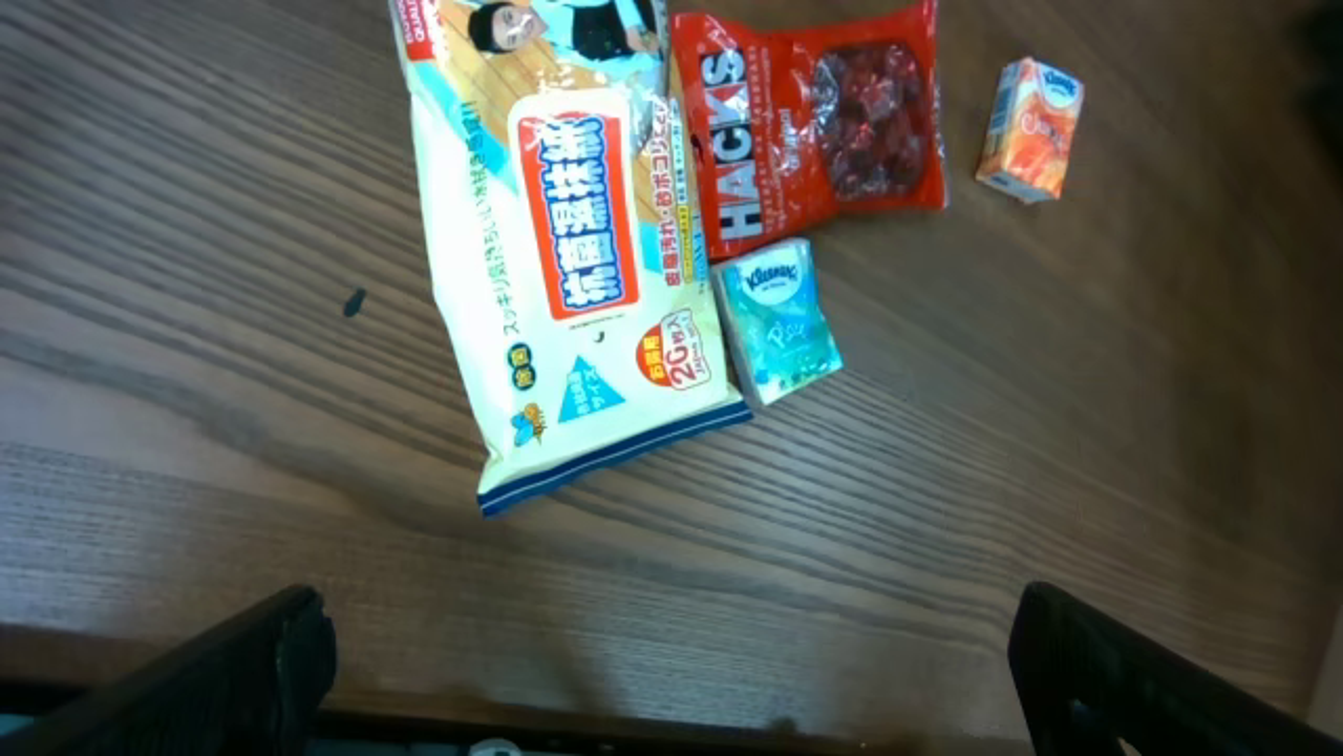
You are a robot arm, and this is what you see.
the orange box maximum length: 0.08 metres.
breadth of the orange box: 0.05 metres.
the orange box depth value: 0.41 metres.
